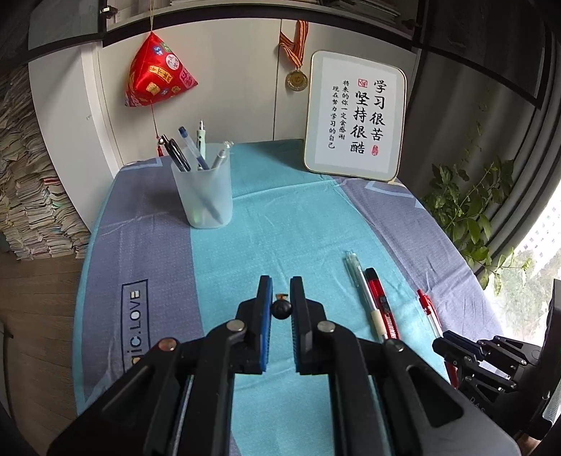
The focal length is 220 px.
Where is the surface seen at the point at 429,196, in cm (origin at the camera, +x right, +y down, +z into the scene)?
(42.9, -9.2, 53.1)

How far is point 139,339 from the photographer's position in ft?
0.591

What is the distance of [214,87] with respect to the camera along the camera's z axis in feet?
1.689

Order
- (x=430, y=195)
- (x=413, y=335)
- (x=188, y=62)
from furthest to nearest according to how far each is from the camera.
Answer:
(x=430, y=195), (x=188, y=62), (x=413, y=335)

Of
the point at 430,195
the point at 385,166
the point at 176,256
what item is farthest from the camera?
the point at 430,195

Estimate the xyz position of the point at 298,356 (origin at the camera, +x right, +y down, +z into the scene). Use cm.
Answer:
(0.6, 4.4, 6.6)

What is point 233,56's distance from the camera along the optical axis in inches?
18.12

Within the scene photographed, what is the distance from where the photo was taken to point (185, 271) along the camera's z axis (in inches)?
9.72

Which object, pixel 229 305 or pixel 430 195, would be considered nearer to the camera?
pixel 229 305

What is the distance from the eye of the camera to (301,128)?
68.9cm

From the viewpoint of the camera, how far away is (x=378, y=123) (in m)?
0.356

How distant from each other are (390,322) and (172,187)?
15.09 inches

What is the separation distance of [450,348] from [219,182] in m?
0.309

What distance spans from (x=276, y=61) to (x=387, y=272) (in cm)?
60.2

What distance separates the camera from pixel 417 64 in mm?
546

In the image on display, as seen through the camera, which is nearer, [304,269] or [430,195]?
[304,269]

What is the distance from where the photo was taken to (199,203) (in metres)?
0.261

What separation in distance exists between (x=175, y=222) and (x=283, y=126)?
520 millimetres

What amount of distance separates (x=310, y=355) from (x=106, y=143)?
2.487 ft

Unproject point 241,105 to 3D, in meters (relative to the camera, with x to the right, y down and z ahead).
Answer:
(-0.118, -0.364, 0.581)

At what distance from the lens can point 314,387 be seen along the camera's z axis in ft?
0.553

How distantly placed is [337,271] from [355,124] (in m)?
0.272
